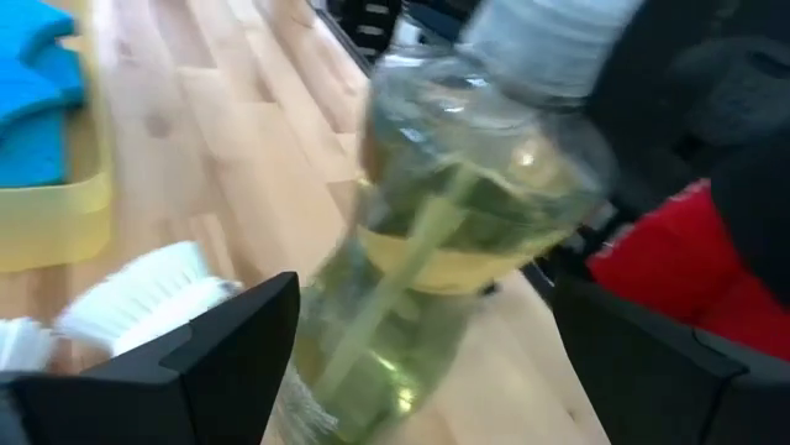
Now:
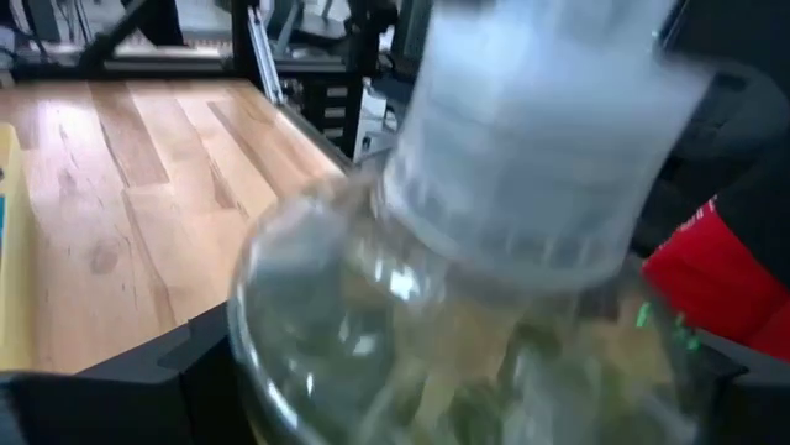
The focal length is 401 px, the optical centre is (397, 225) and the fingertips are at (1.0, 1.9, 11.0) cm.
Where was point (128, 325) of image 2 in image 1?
[184, 182]
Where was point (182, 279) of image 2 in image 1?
[227, 154]
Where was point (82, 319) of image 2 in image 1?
[146, 169]
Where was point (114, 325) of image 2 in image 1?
[172, 179]
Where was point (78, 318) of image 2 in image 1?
[143, 168]
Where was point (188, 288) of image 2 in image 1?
[232, 162]
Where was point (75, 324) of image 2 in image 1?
[141, 172]
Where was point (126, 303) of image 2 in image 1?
[181, 164]
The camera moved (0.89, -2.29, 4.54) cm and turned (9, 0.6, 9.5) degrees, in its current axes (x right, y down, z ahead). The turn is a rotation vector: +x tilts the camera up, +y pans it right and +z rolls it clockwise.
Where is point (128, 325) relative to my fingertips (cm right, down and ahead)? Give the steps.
In image 1: (184, 182)
Lens distortion: small
Without the rotation = (184, 182) rotated by (-9, -0.6, -9.5) degrees = (179, 281)
Disparity in x = 179 - 128 = 51 px
Pixels from centre = 179 - 397 = -218 px
Depth = (focal length * move right - pixels from centre * move ahead) / disparity = (401 * 0.89 - (-218) * 4.54) / 51 = (356.89 - (-989.72)) / 51 = 1346.61 / 51 = 26.4 cm
Right of the camera ≈ -17.9 cm
Down from the camera ≈ 6.7 cm
From the fingertips = (right, down, depth) - fingertips = (-17.9, 6.7, 26.4) - (1.0, 1.9, 11.0) = (-18.9, 4.8, 15.4) cm
If I closed now, would that point be between the fingertips? no
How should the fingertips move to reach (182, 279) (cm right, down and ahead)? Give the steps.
In image 1: (227, 154)
Lens distortion: small
Without the rotation = (227, 154) rotated by (-9, -0.6, -9.5) degrees = (220, 246)
Disparity in x = 220 - 182 = 38 px
Pixels from centre = 220 - 397 = -177 px
Depth = (focal length * move right - pixels from centre * move ahead) / disparity = (401 * 0.89 - (-177) * 4.54) / 38 = (356.89 - (-803.58)) / 38 = 1160.47 / 38 = 30.5 cm
Right of the camera ≈ -16.6 cm
Down from the camera ≈ 4.2 cm
From the fingertips = (right, down, depth) - fingertips = (-16.6, 4.2, 30.5) - (1.0, 1.9, 11.0) = (-17.6, 2.3, 19.5) cm
If I closed now, would that point be between the fingertips? no
